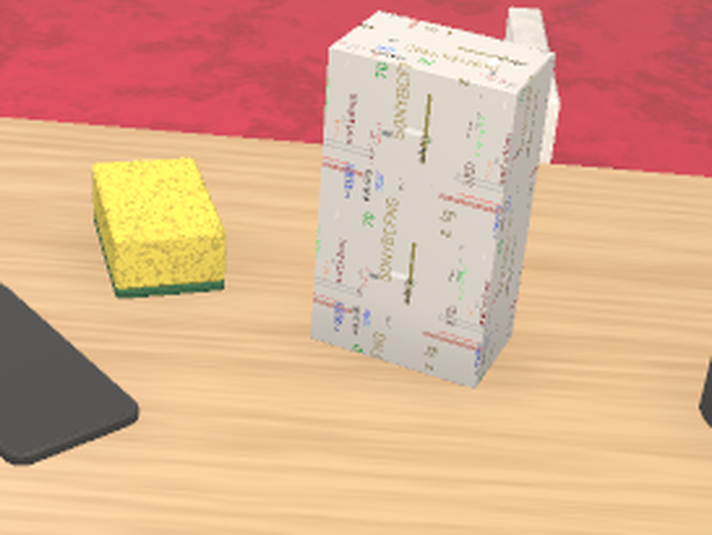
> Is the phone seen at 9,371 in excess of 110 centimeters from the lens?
no
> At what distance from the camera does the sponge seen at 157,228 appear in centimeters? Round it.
about 82 centimeters
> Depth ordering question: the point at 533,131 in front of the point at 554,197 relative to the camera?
yes
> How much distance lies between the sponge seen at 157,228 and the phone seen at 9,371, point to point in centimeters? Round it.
about 13 centimeters
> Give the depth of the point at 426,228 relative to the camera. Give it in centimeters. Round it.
about 74 centimeters
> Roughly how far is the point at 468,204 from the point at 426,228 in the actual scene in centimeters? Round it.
about 3 centimeters
